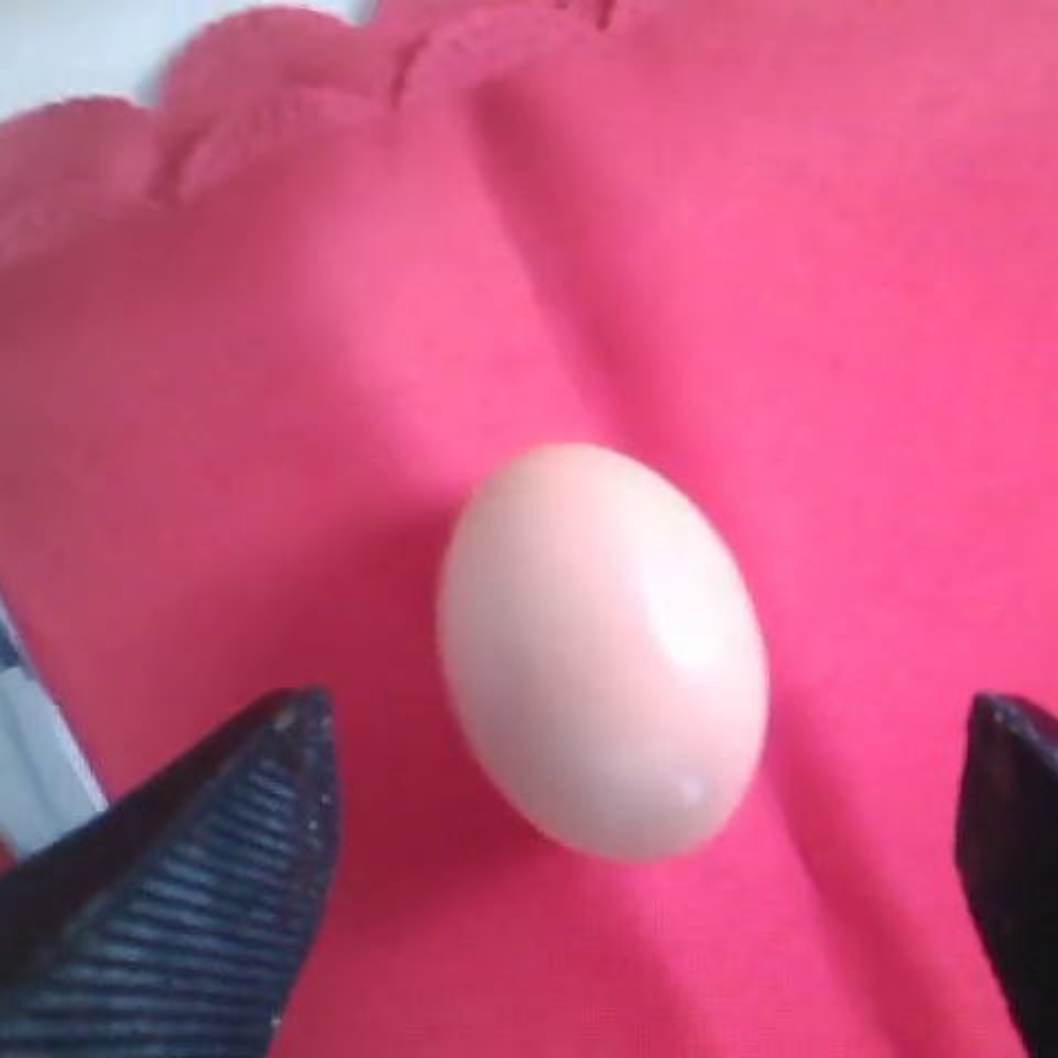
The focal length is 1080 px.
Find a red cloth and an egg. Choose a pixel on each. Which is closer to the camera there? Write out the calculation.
Red cloth: pixel (968, 292), depth ≈ 18.2 cm
Egg: pixel (600, 644), depth ≈ 13.2 cm
Comparison: 13.2 < 18.2
Closer to the camera: egg
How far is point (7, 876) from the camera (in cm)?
7.9
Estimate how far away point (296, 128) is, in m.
0.171
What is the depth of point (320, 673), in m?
0.163
